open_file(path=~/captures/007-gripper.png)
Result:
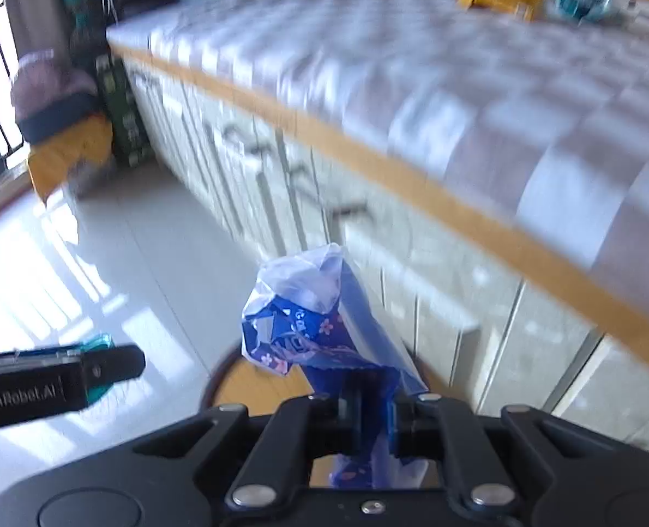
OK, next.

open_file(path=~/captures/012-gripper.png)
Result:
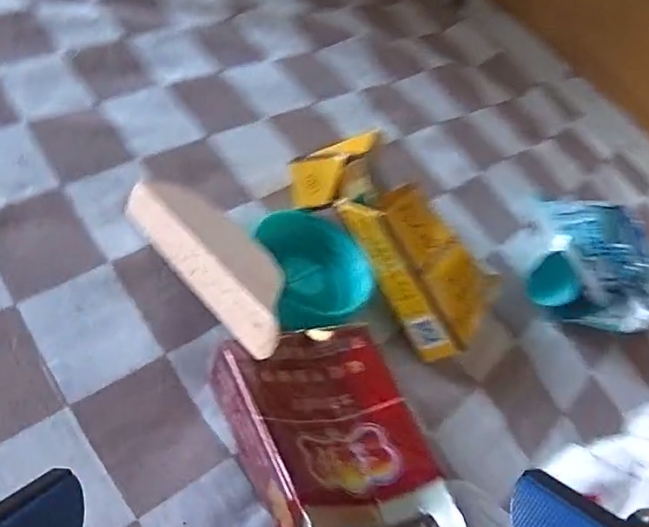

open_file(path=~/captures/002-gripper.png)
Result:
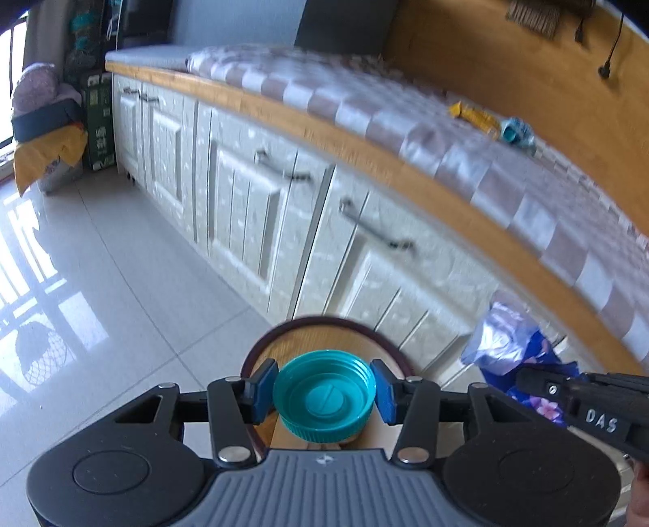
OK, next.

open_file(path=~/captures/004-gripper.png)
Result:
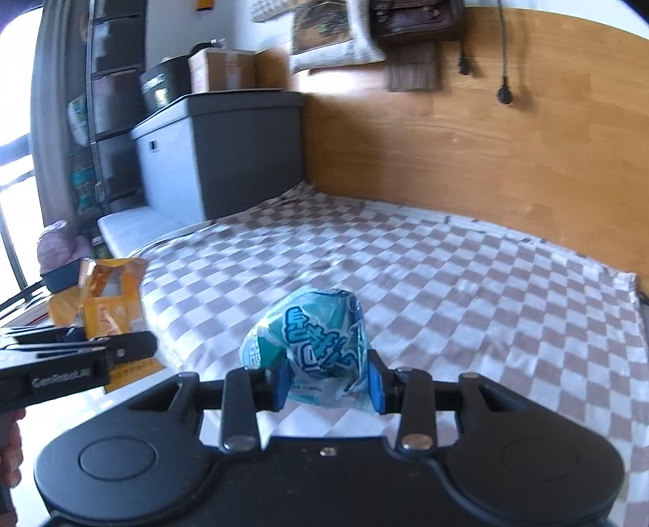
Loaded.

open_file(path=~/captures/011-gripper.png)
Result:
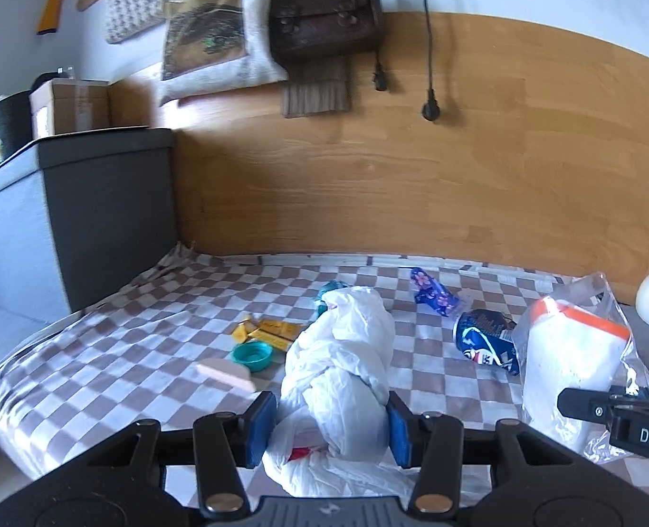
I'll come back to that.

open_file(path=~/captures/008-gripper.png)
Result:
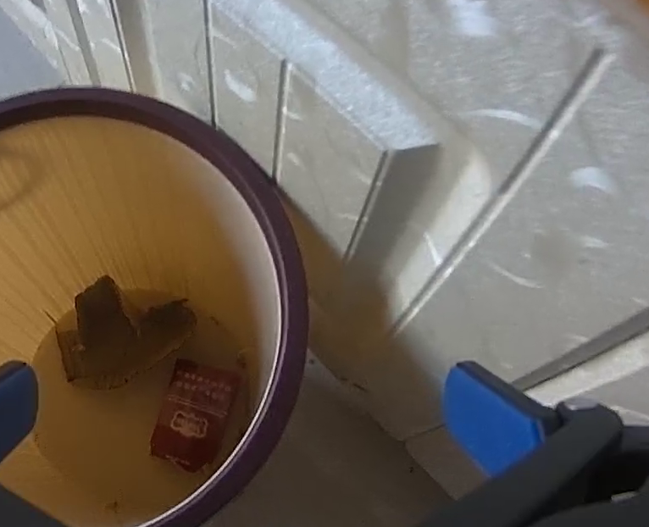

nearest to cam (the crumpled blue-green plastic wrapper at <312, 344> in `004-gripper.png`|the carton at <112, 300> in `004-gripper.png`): the crumpled blue-green plastic wrapper
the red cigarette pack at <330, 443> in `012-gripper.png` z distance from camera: 185 mm
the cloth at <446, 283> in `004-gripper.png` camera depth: 466 mm
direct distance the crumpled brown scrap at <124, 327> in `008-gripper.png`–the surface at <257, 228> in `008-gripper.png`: 212 mm
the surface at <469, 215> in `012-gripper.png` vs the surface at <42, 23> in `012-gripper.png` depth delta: 47 mm
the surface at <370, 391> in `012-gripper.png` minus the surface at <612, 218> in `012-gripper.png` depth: -97 mm
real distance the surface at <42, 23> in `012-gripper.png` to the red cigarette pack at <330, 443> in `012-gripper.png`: 251 mm
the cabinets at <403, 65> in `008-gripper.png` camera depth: 175 mm
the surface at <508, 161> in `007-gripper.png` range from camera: 159 mm
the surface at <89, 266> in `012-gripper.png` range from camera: 217 mm
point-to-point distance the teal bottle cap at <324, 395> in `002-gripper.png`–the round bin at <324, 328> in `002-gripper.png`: 320 mm
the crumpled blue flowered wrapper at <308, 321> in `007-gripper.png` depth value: 131 mm
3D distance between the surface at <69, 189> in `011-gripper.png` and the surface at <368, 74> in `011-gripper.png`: 592 mm
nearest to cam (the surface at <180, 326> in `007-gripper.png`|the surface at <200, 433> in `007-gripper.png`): the surface at <200, 433> in `007-gripper.png`
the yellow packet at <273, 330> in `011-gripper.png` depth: 442 mm
